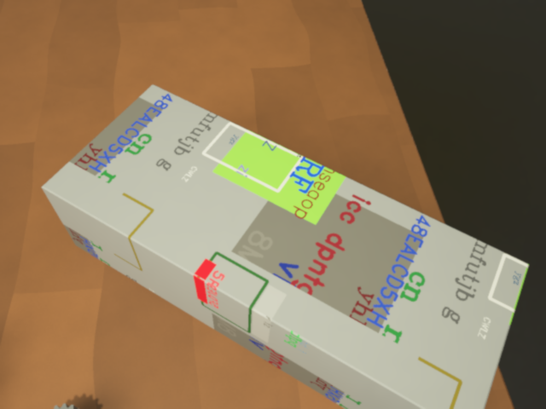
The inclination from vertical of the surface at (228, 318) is 0 degrees.
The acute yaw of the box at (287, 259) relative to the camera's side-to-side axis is 30 degrees.
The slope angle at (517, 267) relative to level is 0 degrees.
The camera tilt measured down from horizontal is 56 degrees.
